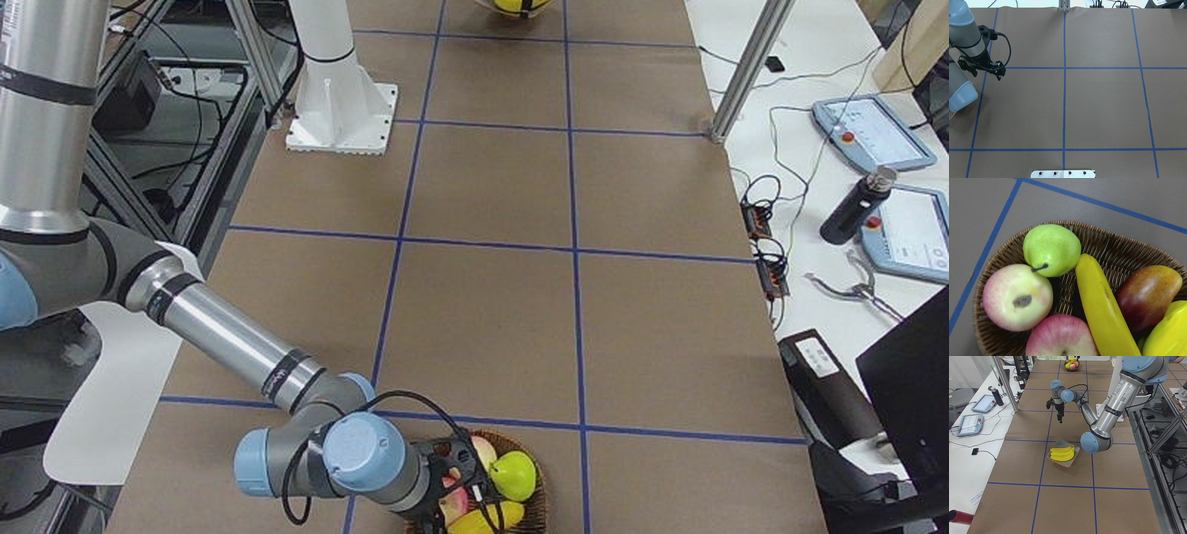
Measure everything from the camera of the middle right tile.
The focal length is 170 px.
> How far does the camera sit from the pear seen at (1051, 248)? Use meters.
0.196 m
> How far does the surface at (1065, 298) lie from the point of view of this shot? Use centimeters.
25.9 cm
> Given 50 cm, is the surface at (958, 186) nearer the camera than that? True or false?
true
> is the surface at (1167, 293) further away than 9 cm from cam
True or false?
true
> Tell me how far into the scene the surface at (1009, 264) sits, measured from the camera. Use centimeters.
24.3 cm
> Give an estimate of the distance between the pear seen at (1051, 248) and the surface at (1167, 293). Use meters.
0.151 m
